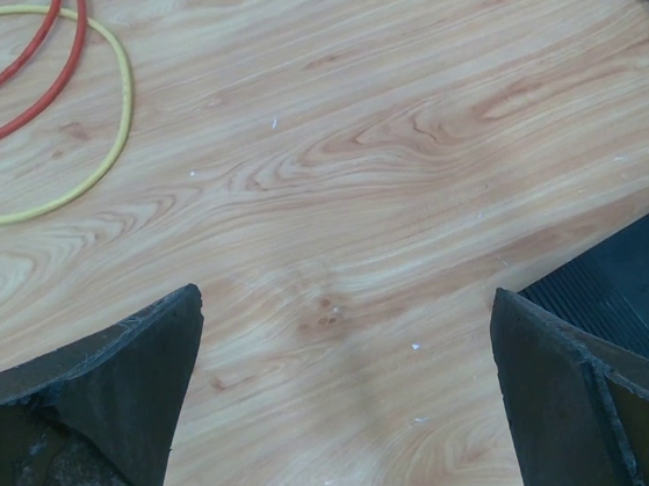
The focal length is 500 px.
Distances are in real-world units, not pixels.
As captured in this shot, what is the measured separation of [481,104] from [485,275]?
116mm

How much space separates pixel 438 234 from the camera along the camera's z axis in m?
0.30

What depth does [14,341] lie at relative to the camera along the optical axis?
0.32 meters

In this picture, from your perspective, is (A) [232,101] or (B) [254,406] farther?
(A) [232,101]

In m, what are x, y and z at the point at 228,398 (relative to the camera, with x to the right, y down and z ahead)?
(-0.055, 0.090, 0.292)

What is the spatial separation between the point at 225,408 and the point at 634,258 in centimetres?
23.9

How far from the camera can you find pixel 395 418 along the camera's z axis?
0.28 metres

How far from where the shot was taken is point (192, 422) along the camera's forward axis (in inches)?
11.44

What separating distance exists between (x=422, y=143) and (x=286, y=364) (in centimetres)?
16.3

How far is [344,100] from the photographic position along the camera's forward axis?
341mm

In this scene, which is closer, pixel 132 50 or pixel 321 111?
pixel 321 111

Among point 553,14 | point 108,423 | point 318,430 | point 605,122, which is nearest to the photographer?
point 108,423

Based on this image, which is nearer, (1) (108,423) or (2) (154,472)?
(1) (108,423)

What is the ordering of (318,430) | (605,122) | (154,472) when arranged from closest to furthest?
(154,472) → (318,430) → (605,122)

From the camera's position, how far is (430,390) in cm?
27.7

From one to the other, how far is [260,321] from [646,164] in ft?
0.83

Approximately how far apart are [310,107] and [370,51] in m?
0.06

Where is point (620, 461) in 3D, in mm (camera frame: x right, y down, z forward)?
(48, 35, 78)

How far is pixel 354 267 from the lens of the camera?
0.999 ft

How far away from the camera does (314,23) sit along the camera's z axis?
0.36 m

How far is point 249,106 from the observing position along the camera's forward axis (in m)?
0.35

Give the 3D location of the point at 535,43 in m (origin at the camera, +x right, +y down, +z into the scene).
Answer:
(0.144, -0.136, 0.333)

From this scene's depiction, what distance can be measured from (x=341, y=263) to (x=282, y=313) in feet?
0.15
